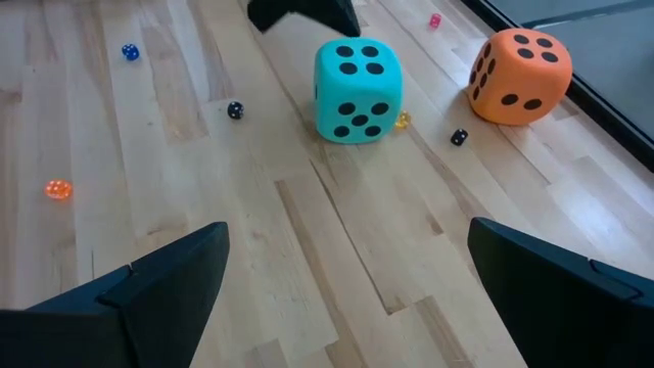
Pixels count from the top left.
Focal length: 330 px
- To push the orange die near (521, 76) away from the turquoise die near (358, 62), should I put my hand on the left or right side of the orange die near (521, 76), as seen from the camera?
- left
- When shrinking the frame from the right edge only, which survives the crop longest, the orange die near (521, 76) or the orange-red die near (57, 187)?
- the orange-red die
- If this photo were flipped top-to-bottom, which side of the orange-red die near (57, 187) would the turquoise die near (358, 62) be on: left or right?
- right
